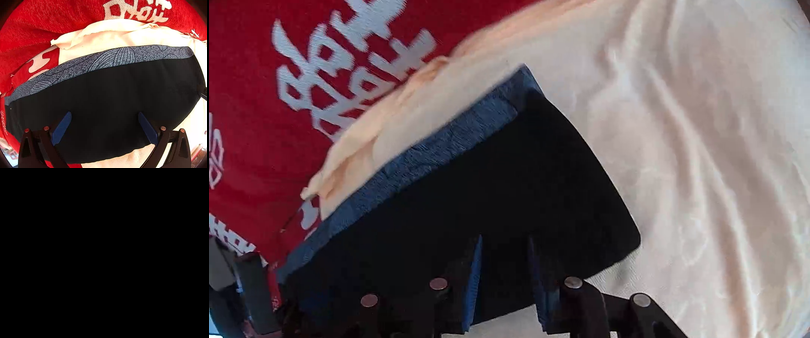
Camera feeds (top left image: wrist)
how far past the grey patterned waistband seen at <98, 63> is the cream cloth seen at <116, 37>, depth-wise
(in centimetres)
3.3 centimeters
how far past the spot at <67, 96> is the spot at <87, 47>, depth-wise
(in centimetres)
3.5 centimeters
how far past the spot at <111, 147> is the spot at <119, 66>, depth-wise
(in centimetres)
3.3 centimeters
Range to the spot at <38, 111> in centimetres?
12.7 centimeters
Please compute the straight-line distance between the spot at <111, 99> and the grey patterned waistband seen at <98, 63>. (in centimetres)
6.4 centimeters
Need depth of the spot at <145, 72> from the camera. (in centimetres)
12.7 centimeters
